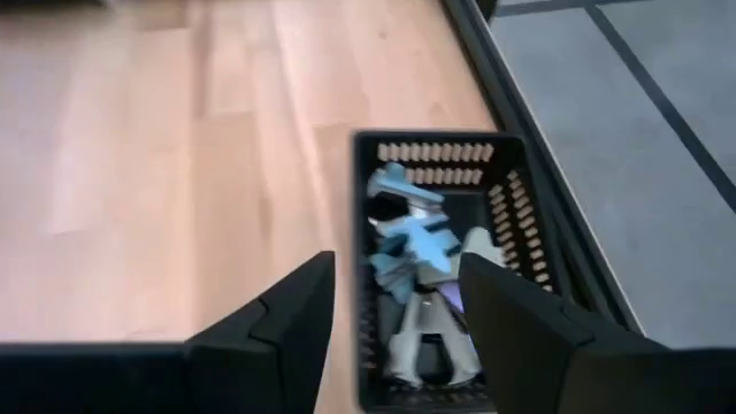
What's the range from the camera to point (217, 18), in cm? 34.7 cm or so.
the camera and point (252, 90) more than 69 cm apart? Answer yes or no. No.
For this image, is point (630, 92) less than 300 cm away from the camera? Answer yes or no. Yes.
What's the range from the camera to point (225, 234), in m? Maybe 0.255 m.
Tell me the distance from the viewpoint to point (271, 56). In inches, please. Around 13.0 in.
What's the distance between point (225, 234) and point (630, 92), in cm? About 170.6 cm apart.
